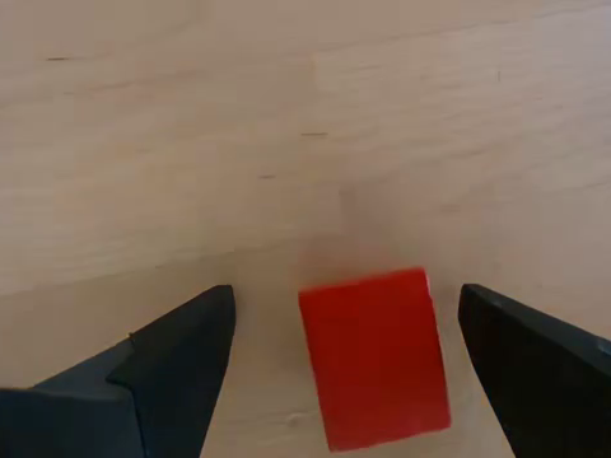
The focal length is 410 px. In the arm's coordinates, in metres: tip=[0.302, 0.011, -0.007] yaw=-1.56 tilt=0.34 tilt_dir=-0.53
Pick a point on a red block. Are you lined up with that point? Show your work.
Red block: pixel (374, 359)
Spot straight below the gripper: (339, 304)
Error right in the picture ~ 0.000 m
Error up in the picture ~ -0.006 m
Picture right, in the arm's axes = (cos(yaw), sin(yaw)) = (cos(-1.56), sin(-1.56)) = (0.011, -1.000)
Picture up, in the arm's axes = (-sin(yaw), cos(yaw)) = (1.000, 0.011)
Move = error right * picture right + error up * picture up = 0.000 * (0.011, -1.000) + (-0.006) * (1.000, 0.011) = (-0.006, 0.000) m
Goal = tip + move = (0.302, 0.011) + (-0.006, 0.000) = (0.296, 0.011) m
Length of the move = sqrt((-0.006)**2 + 0.000**2) = 0.006 m
Lined up (within 0.02 m)? 0.006 < 0.02, so yes
